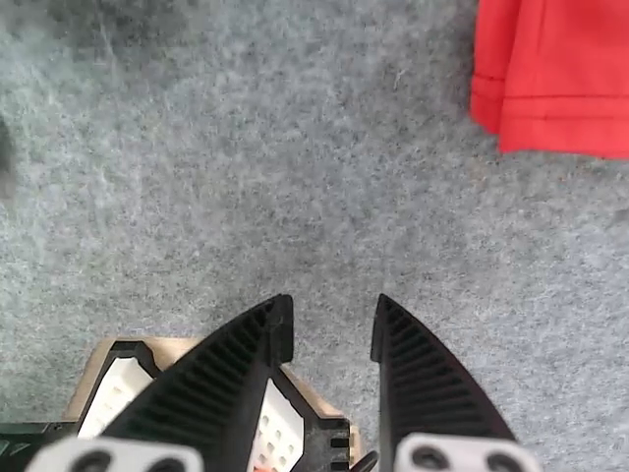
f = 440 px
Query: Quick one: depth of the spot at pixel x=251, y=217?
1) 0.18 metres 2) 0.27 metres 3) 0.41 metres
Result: 1
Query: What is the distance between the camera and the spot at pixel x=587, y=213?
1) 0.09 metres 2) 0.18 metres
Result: 2
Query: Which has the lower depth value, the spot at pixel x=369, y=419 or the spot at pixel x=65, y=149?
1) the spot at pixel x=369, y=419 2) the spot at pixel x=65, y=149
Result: 2
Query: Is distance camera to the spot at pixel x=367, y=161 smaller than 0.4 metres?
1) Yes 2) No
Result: 1
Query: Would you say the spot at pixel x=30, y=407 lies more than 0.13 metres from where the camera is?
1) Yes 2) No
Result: 1
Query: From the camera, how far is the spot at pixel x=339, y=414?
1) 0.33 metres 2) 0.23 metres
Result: 2
